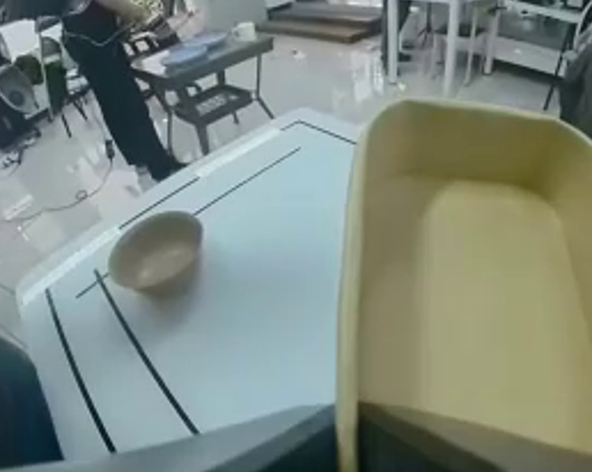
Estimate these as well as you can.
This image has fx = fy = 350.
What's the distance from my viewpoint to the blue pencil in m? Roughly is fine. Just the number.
Blue pencil not found.
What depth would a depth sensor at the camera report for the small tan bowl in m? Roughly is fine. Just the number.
0.4
